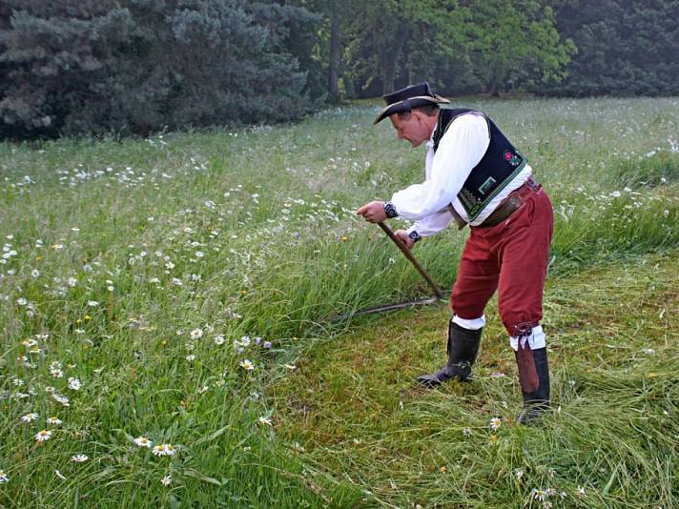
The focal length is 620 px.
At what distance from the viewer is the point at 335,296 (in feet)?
14.3

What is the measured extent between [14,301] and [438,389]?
2429 mm

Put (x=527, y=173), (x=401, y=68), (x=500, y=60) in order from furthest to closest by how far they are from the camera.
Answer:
(x=401, y=68) → (x=500, y=60) → (x=527, y=173)

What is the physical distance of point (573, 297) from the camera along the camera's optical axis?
4.74m

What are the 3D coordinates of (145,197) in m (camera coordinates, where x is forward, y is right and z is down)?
(5.76, -1.80, -0.53)

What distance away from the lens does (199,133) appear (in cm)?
1148

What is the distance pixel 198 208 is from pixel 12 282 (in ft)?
6.29

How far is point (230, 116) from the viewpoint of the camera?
1440 cm

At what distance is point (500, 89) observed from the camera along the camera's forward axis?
36907 mm

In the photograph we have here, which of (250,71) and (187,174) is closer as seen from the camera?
(187,174)

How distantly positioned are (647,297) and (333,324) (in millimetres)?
2423

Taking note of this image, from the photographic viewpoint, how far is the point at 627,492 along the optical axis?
2587 millimetres

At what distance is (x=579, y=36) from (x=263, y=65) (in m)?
22.2

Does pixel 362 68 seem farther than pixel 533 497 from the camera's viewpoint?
Yes

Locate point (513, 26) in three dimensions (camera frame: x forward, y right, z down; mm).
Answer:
(26199, 7439, -9761)

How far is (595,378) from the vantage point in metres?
3.39

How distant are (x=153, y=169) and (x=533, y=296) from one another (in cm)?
503

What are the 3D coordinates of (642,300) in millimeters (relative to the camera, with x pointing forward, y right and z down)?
(4607, 2285, 349)

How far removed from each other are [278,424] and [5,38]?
10.6 m

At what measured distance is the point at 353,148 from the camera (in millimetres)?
9052

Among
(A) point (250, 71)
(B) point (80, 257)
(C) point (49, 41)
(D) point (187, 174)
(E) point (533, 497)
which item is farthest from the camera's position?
(A) point (250, 71)

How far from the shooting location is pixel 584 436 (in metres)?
2.85

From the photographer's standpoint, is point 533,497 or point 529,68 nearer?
point 533,497
